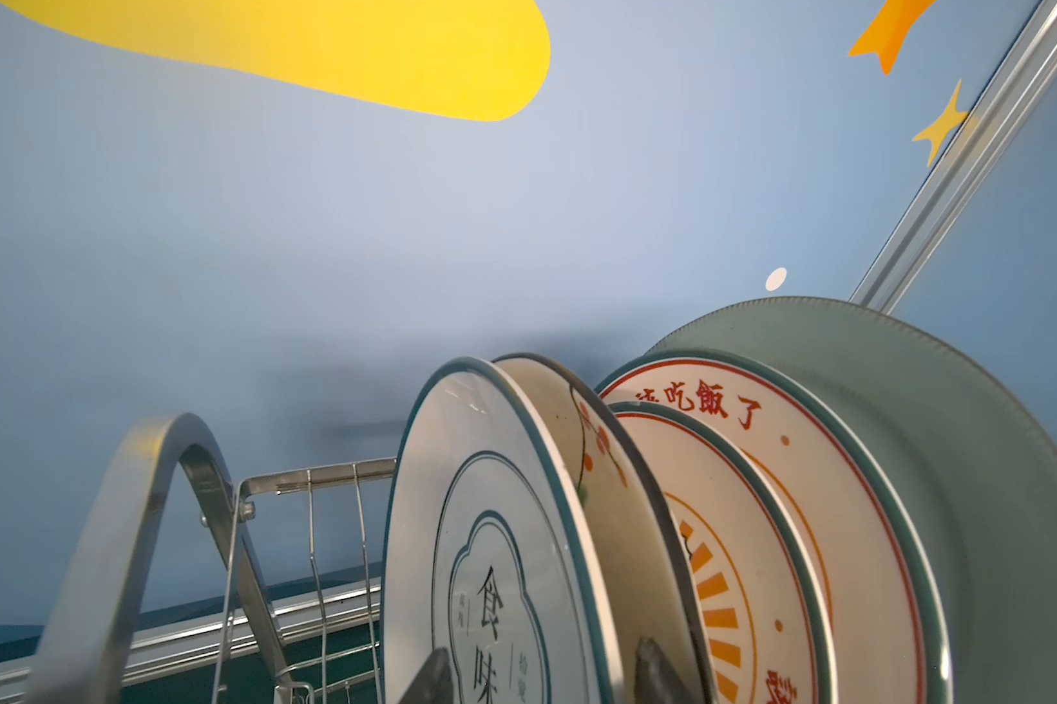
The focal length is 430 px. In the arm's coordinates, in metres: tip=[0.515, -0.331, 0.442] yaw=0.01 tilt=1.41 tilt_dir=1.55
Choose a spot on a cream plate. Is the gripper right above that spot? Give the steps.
Cream plate: pixel (599, 441)
Where the gripper would land: (536, 665)
Error right in the picture ≈ 0.009 m
Error up in the picture ≈ 0.037 m
Picture right, in the arm's axes = (cos(yaw), sin(yaw)) = (cos(0.01), sin(0.01)) = (1.000, 0.010)
Picture up, in the arm's axes = (-sin(yaw), cos(yaw)) = (-0.010, 1.000)
Move = error right × picture right + error up × picture up = 0.009 × (1.000, 0.010) + 0.037 × (-0.010, 1.000) = (0.009, 0.037) m
Goal = tip + move = (0.515, -0.331) + (0.009, 0.037) = (0.524, -0.294) m
Distance to move = √(0.009² + 0.037²) = 0.038 m
Lined up (within 0.02 m)? 0.038 ≥ 0.02, so no
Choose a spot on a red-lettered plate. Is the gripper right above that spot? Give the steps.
Red-lettered plate: pixel (835, 487)
Where the gripper would land: (536, 665)
Error right in the picture ≈ 0.099 m
Error up in the picture ≈ 0.057 m
Picture right, in the arm's axes = (cos(yaw), sin(yaw)) = (cos(0.01), sin(0.01)) = (1.000, 0.010)
Picture up, in the arm's axes = (-sin(yaw), cos(yaw)) = (-0.010, 1.000)
Move = error right × picture right + error up × picture up = 0.099 × (1.000, 0.010) + 0.057 × (-0.010, 1.000) = (0.098, 0.058) m
Goal = tip + move = (0.515, -0.331) + (0.098, 0.058) = (0.613, -0.273) m
Distance to move = √(0.098² + 0.058²) = 0.114 m
Lined up (within 0.02 m)? 0.114 ≥ 0.02, so no
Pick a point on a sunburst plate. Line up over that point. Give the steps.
Sunburst plate: pixel (721, 589)
Where the gripper would land: (536, 665)
Error right in the picture ≈ 0.084 m
Error up in the picture ≈ 0.053 m
Picture right, in the arm's axes = (cos(yaw), sin(yaw)) = (cos(0.01), sin(0.01)) = (1.000, 0.010)
Picture up, in the arm's axes = (-sin(yaw), cos(yaw)) = (-0.010, 1.000)
Move = error right × picture right + error up × picture up = 0.084 × (1.000, 0.010) + 0.053 × (-0.010, 1.000) = (0.083, 0.054) m
Goal = tip + move = (0.515, -0.331) + (0.083, 0.054) = (0.598, -0.277) m
Distance to move = √(0.083² + 0.054²) = 0.099 m
Lined up already (within 0.02 m)? 0.099 ≥ 0.02, so no
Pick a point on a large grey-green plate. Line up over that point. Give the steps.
Large grey-green plate: pixel (1002, 487)
Where the gripper would land: (536, 665)
Error right in the picture ≈ 0.127 m
Error up in the picture ≈ 0.041 m
Picture right, in the arm's axes = (cos(yaw), sin(yaw)) = (cos(0.01), sin(0.01)) = (1.000, 0.010)
Picture up, in the arm's axes = (-sin(yaw), cos(yaw)) = (-0.010, 1.000)
Move = error right × picture right + error up × picture up = 0.127 × (1.000, 0.010) + 0.041 × (-0.010, 1.000) = (0.127, 0.042) m
Goal = tip + move = (0.515, -0.331) + (0.127, 0.042) = (0.642, -0.289) m
Distance to move = √(0.127² + 0.042²) = 0.134 m
Lined up already (within 0.02 m)? 0.134 ≥ 0.02, so no
